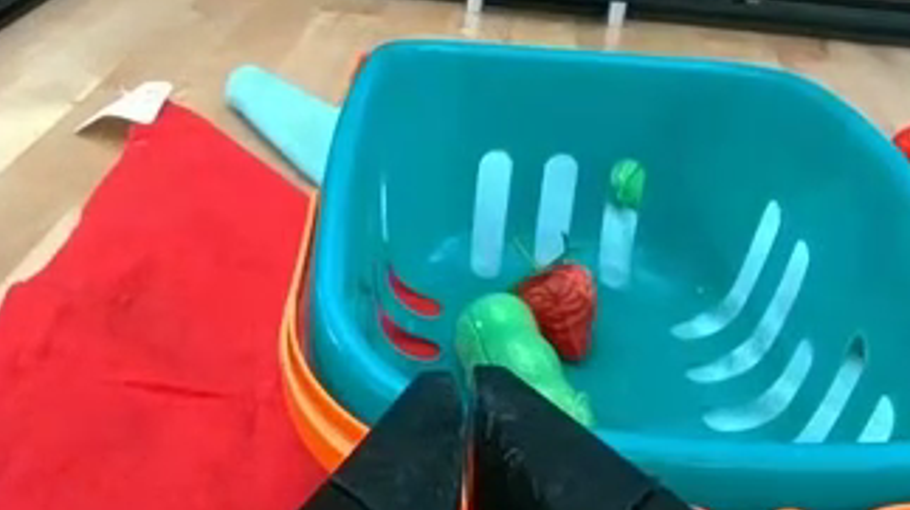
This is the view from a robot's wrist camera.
> Which direction, left or right, would you tug the basket at pixel column 801, row 378 to get it farther from the middle of the image? Format: JSON
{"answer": "right"}
> If I pad the canvas so the basket at pixel column 801, row 378 ends up centred, which side needs no padding, right or left? Format: JSON
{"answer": "left"}
